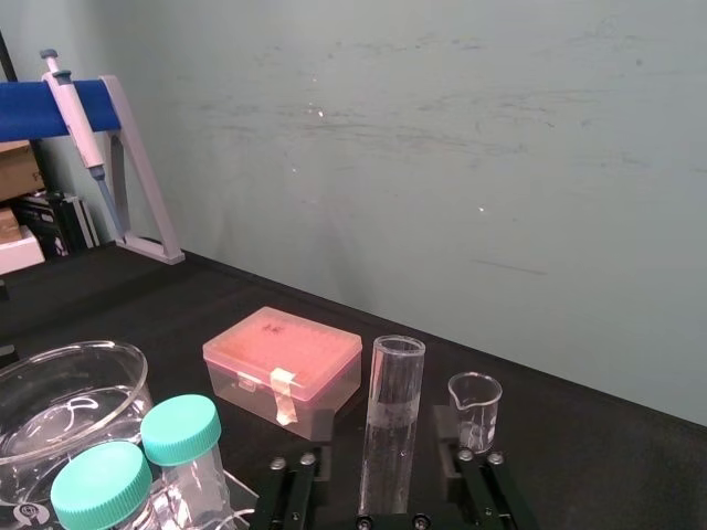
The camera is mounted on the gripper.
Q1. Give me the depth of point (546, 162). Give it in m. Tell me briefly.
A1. Looking through the camera, point (546, 162) is about 0.606 metres away.

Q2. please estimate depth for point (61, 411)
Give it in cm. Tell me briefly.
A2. Point (61, 411) lies at roughly 25.7 centimetres from the camera.

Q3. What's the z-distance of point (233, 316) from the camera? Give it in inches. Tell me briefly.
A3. Seen from the camera, point (233, 316) lies at a depth of 20.8 inches.

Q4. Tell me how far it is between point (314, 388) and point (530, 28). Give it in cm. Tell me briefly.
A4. A straight line from point (314, 388) to point (530, 28) would be 53.0 centimetres long.

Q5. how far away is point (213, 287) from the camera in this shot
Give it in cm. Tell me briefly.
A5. In this image, the depth of point (213, 287) is roughly 60.1 centimetres.

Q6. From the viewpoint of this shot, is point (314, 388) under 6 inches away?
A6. No

